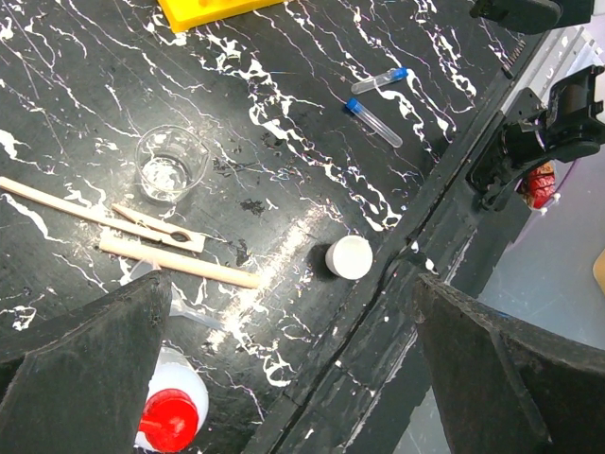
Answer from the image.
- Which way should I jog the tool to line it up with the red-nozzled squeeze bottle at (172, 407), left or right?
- left
